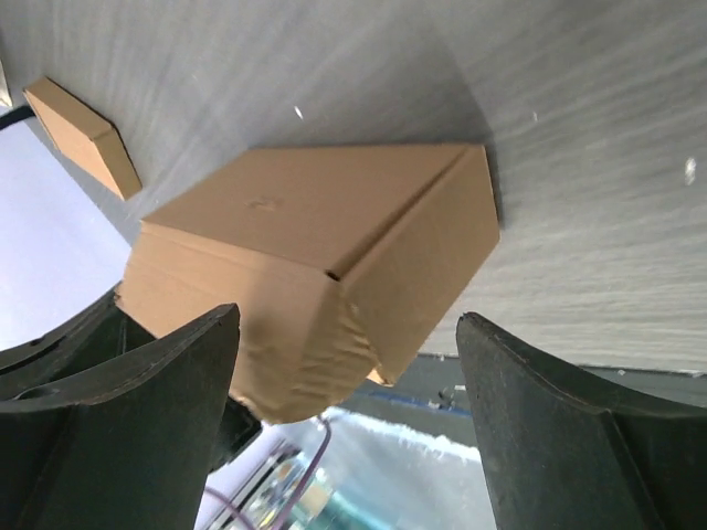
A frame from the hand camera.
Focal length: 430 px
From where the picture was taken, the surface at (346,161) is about 21.2 cm away.
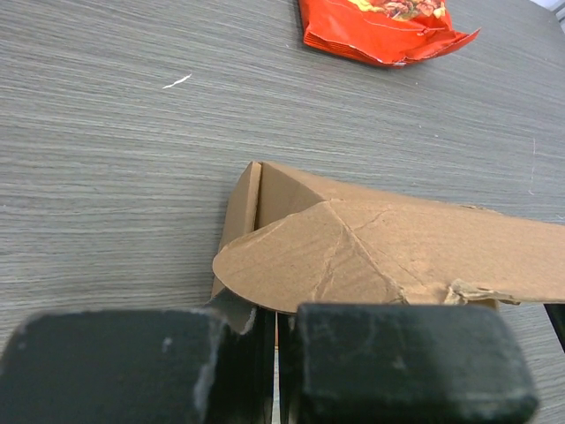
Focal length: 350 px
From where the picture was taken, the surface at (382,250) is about 7.9 cm away.
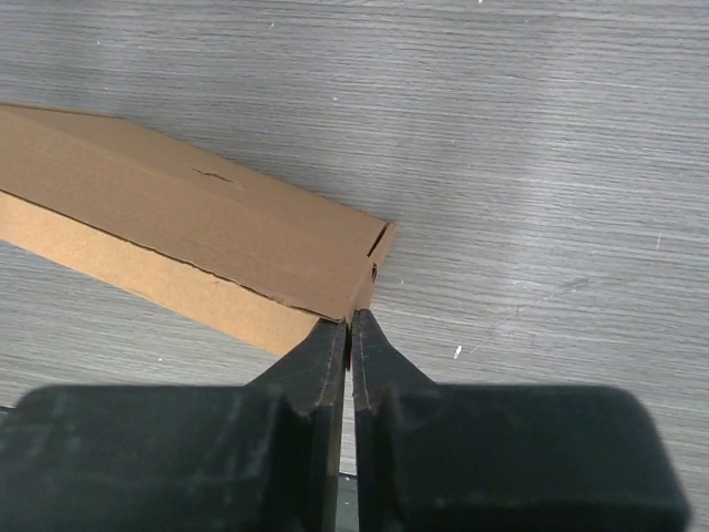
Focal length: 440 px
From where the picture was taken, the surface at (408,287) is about 25.7 cm away.
